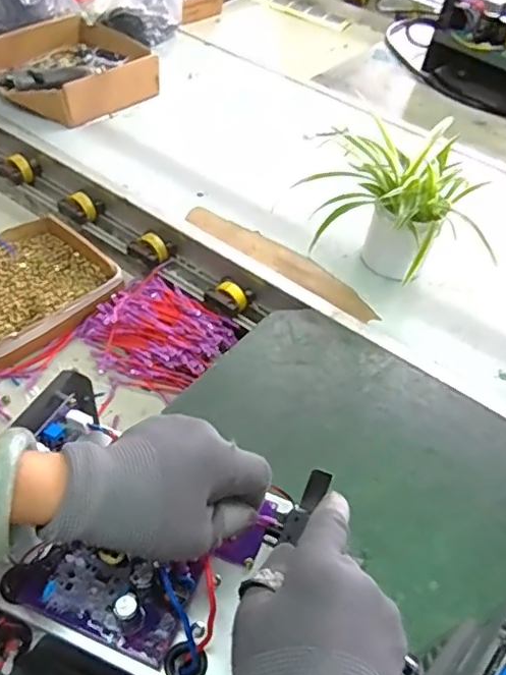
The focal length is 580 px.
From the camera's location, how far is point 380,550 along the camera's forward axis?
1.782 feet

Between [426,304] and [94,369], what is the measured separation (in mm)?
453

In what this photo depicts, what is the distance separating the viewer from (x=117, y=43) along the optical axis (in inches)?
47.44

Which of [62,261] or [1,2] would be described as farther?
[1,2]

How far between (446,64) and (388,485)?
1.026 meters

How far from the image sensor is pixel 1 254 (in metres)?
0.859

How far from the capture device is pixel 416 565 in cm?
53.4

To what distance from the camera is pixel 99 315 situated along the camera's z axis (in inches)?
31.77

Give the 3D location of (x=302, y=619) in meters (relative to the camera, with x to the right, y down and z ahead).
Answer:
(0.024, 0.134, 0.264)

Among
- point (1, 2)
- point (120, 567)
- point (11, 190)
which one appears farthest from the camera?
point (1, 2)

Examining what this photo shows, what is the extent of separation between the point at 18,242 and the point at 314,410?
0.531 m

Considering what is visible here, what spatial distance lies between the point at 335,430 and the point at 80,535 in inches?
14.78

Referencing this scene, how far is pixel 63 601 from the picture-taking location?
1.149 ft

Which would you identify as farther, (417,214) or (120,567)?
(417,214)

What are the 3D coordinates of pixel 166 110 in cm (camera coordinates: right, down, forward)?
(-16.3, -42.3, 112.9)

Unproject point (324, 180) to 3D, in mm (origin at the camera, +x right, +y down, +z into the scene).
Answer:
(95, -206, 795)

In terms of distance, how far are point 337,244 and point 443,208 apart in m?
0.160

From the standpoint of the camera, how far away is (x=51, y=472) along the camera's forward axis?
30.3 cm

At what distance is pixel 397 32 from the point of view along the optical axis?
4.586 feet

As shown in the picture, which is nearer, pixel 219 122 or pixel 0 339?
pixel 0 339

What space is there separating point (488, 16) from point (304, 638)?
126.3 centimetres

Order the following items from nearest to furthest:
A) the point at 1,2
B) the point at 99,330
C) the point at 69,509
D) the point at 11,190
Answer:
1. the point at 69,509
2. the point at 99,330
3. the point at 11,190
4. the point at 1,2

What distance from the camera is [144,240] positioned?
864mm
